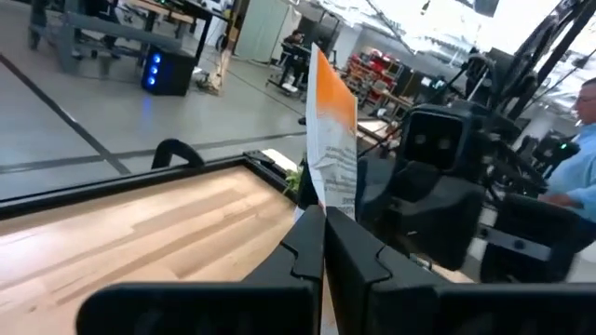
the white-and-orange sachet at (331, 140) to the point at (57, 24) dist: 163.8 inches.
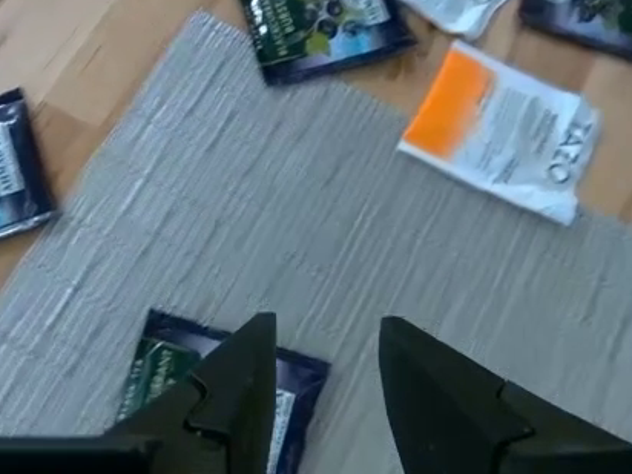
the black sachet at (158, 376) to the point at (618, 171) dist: 8.9 inches.
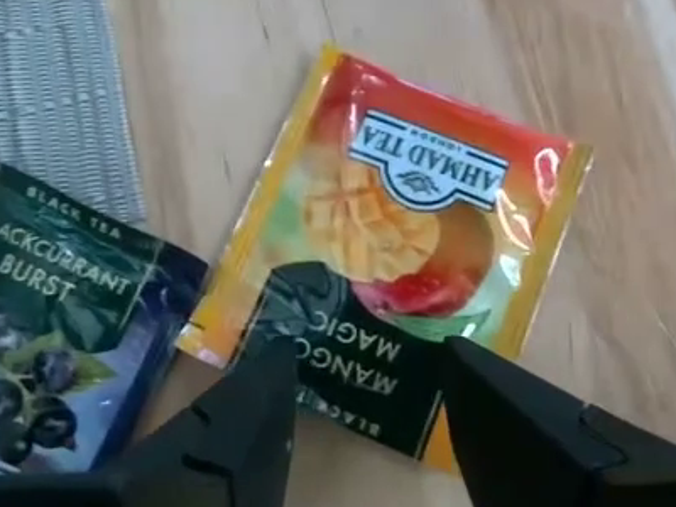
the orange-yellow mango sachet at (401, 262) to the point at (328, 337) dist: 0.9 inches.
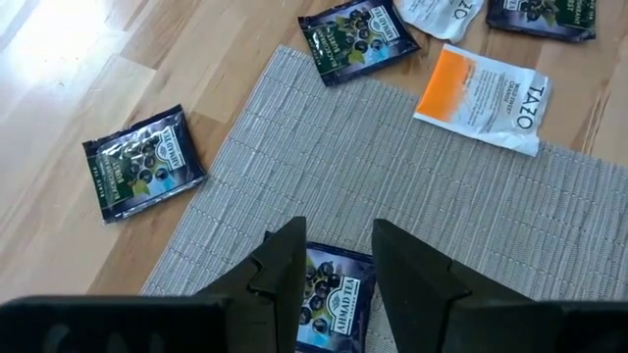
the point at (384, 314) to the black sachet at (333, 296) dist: 1.3 inches.
